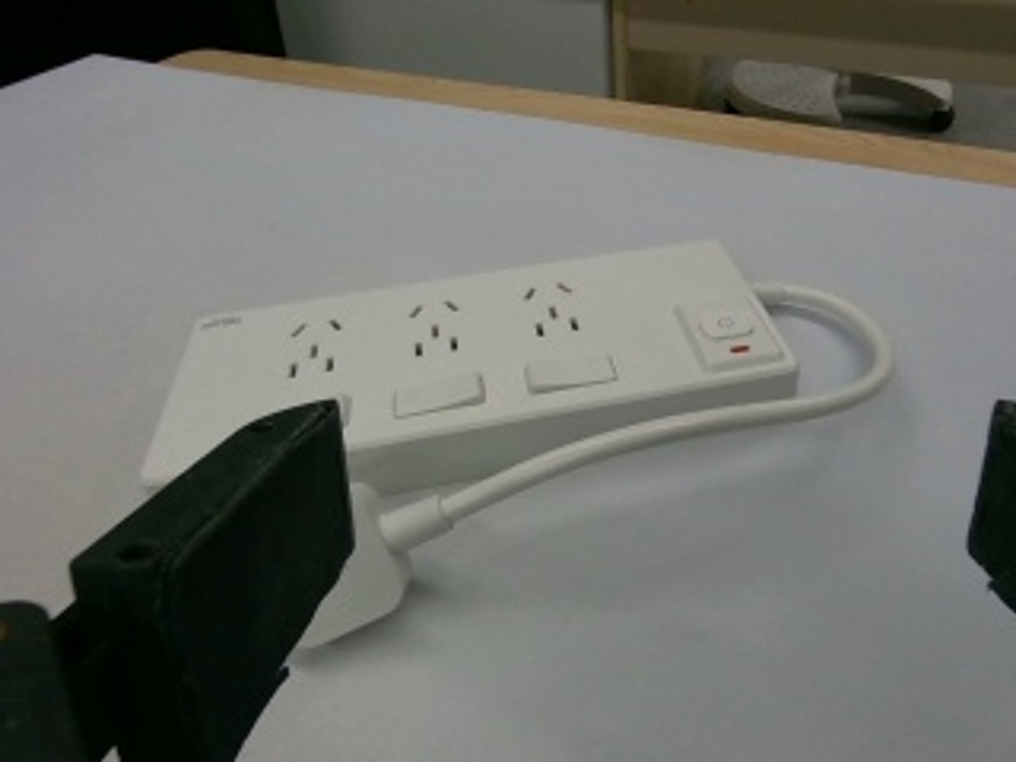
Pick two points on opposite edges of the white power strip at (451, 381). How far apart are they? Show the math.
Real size ≈ 20.9 cm
Endpoints: (159, 426), (777, 331)
Size in the image = √((777 - 159)² + (426 - 331)²) = 625 px
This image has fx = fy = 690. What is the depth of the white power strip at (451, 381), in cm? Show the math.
Distance from the camera = focal length × real size / size in the image = 690 × 20.9 / 625 = 23.1 cm
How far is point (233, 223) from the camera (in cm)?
36.8
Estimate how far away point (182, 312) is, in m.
0.309
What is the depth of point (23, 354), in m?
0.292
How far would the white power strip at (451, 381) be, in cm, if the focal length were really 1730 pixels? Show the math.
Distance from the camera = focal length × real size / size in the image = 1730 × 20.9 / 625 = 57.9 cm
